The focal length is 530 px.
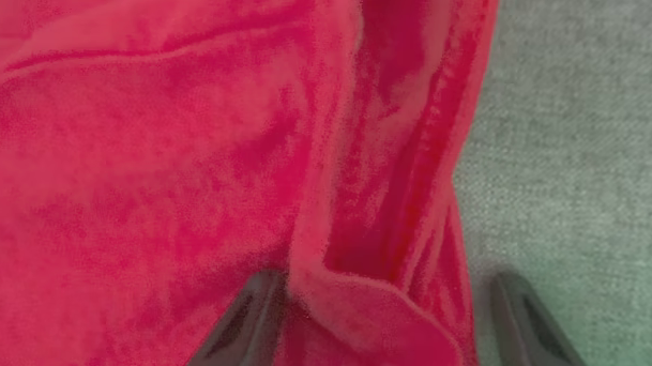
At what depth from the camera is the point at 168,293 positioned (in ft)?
0.350

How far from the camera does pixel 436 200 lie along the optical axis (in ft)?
0.308

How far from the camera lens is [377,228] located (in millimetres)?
97

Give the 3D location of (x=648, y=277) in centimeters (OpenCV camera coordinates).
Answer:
(5.7, 1.6, 8.7)

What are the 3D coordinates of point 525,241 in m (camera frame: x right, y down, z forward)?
(0.036, 0.010, 0.093)

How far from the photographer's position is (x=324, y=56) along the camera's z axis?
100 millimetres

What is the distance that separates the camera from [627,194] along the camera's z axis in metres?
0.090

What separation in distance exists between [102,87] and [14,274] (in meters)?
0.043

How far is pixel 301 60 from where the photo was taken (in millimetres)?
105

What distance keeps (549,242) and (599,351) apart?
0.021 meters

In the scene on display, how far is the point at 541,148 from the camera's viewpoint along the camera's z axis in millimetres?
95

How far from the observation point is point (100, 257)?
0.112 meters

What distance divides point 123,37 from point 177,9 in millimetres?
13

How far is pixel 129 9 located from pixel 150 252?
4.9 centimetres
